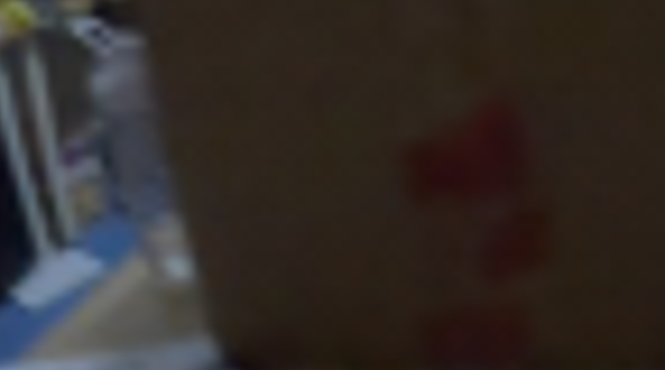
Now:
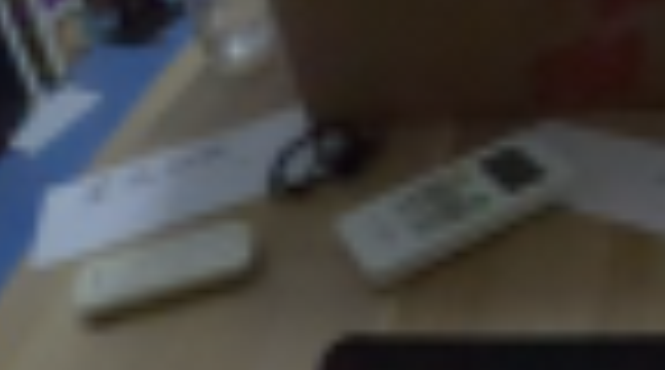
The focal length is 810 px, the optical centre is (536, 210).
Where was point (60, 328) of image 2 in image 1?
out of view
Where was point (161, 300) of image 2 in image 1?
out of view
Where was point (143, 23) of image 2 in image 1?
hidden
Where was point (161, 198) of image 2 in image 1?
out of view
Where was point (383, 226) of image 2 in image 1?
out of view
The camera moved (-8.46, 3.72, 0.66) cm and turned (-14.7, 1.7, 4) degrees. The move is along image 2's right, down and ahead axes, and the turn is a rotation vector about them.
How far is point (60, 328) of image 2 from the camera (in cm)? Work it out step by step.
In image 1: out of view, so can't triangulate
Depth ≈ 42.1 cm
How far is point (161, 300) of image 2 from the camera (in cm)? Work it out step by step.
In image 1: out of view, so can't triangulate
Depth ≈ 42.9 cm
